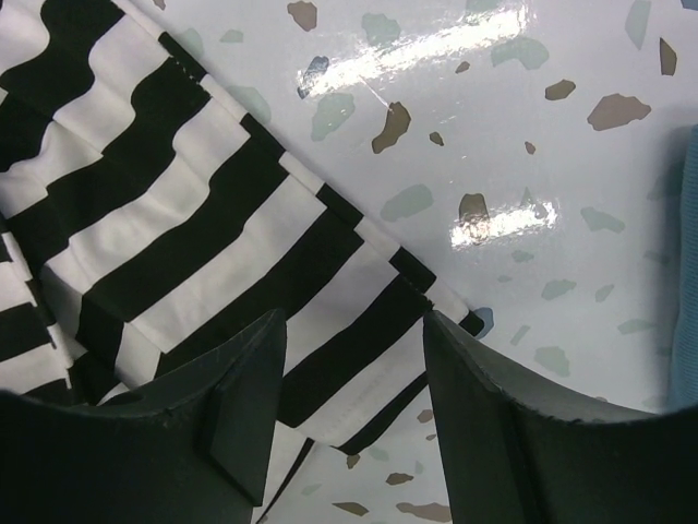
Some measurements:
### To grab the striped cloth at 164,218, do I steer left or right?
left

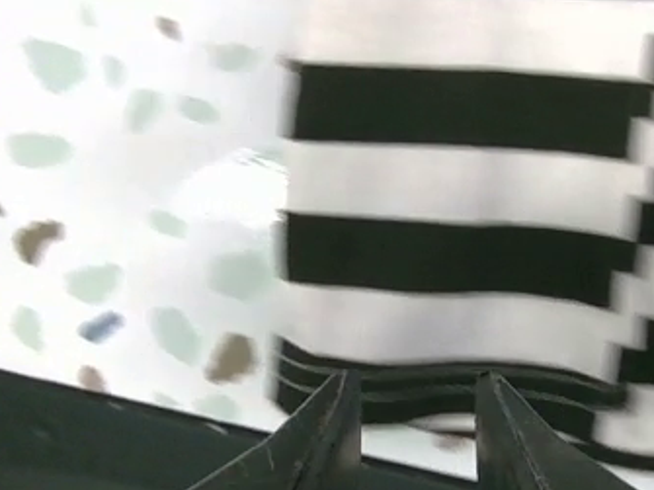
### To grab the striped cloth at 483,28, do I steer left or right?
right

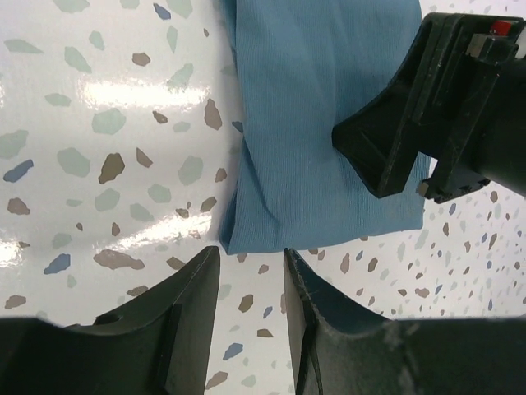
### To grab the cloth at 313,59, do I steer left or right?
right

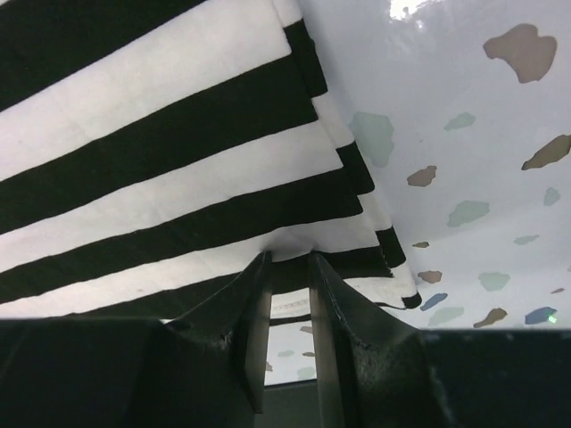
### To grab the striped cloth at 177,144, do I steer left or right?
left

